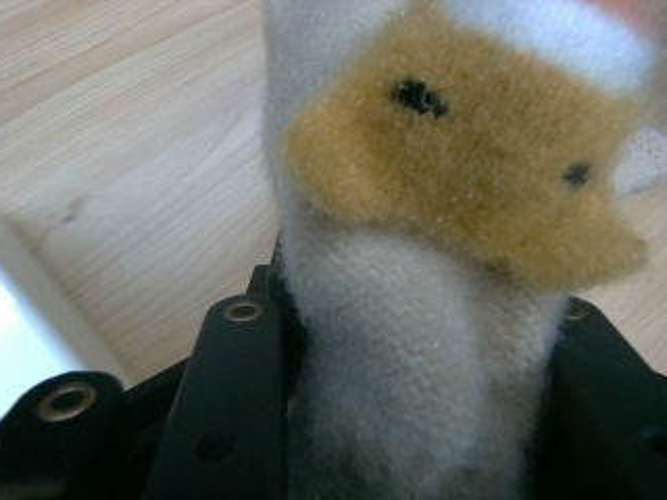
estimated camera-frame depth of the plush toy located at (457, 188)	0.07 metres
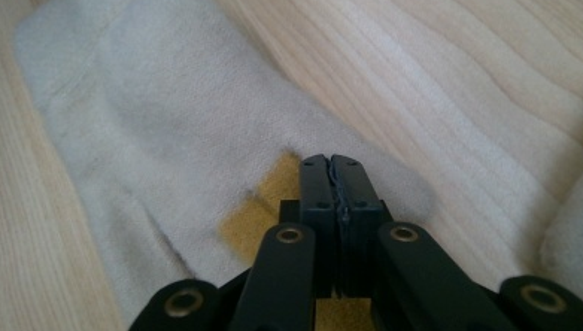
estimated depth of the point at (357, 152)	0.10 metres
